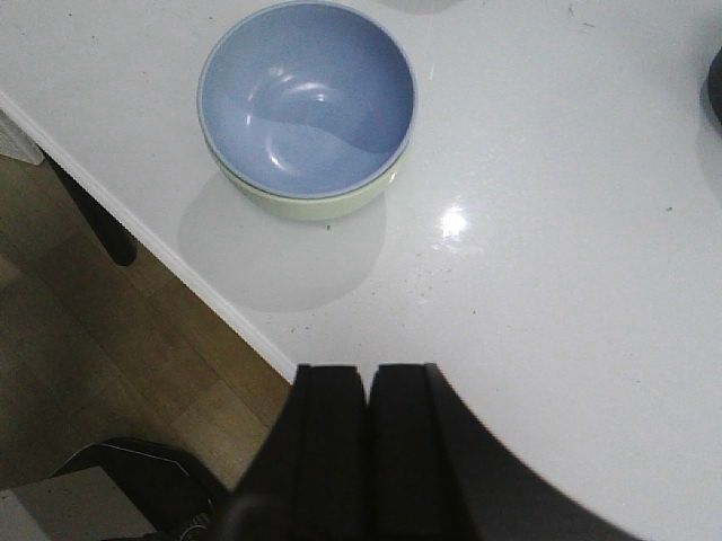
**Question:** Is the camera more than 8 inches away from the point at (349, 477)? Write 1 for yes and 0 for no.
**Answer:** 0

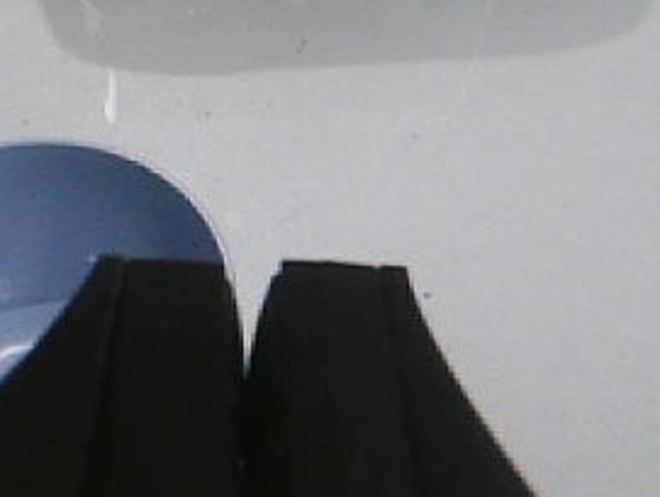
**Question:** Is the camera more than 2 inches away from the point at (354, 356)? Write 1 for yes and 0 for no.
**Answer:** 1

